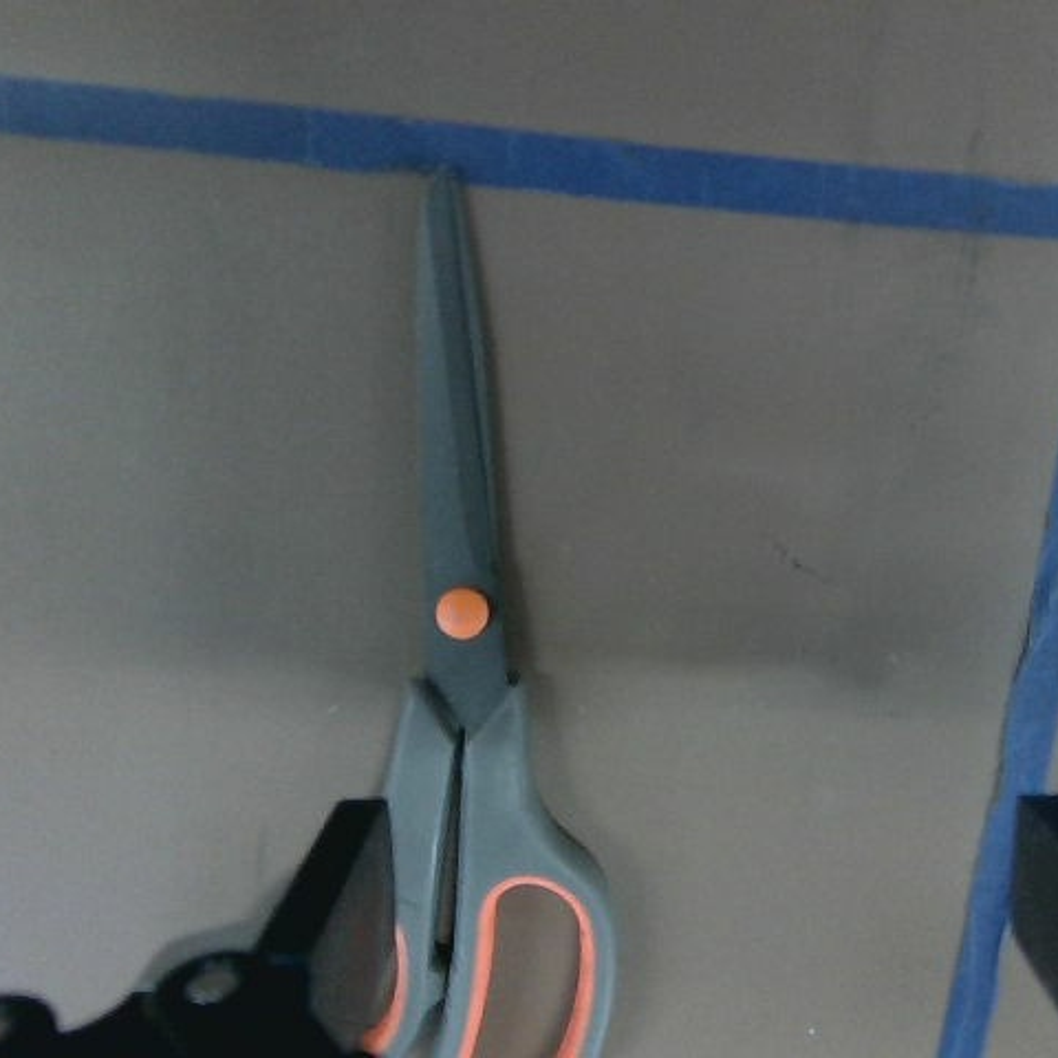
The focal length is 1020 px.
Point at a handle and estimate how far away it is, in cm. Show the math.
Pixel: (514, 847)
Edges: (460, 871), (605, 886)
Span in pixels = √((605 - 460)² + (886 - 871)²) = 146 px
Actual span ≈ 3.0 cm
Depth = focal length · actual span / span in pixels = 1020 · 3.0 / 146 = 21.0 cm
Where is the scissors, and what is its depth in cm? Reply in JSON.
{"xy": [461, 787], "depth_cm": 20.4}
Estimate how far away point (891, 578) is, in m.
0.20
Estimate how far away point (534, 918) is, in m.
0.22
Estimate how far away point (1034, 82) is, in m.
0.18
